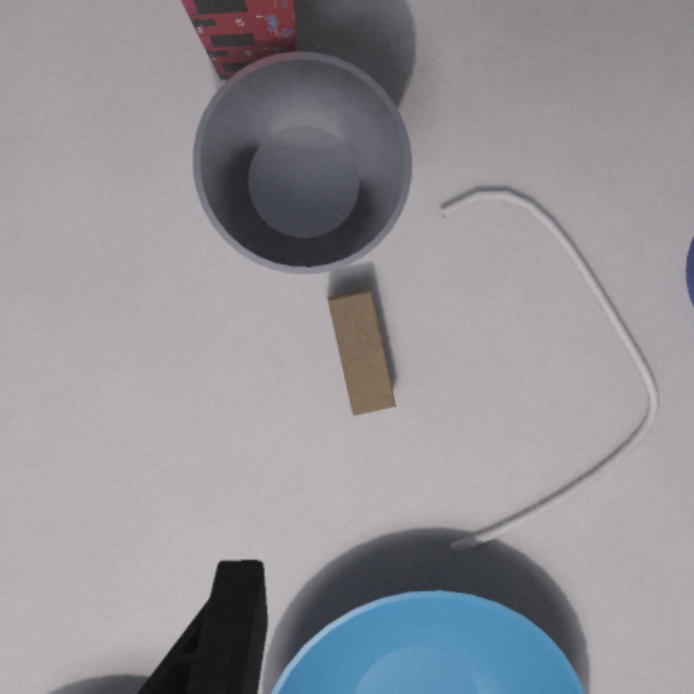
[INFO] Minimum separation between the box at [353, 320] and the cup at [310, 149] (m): 0.025
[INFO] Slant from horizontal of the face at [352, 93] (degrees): 81
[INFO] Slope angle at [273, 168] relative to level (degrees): 0
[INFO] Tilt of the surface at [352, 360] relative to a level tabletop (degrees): 1
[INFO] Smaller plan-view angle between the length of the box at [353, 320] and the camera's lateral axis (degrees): 78
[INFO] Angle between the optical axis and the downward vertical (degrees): 7
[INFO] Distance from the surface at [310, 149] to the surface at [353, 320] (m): 0.092
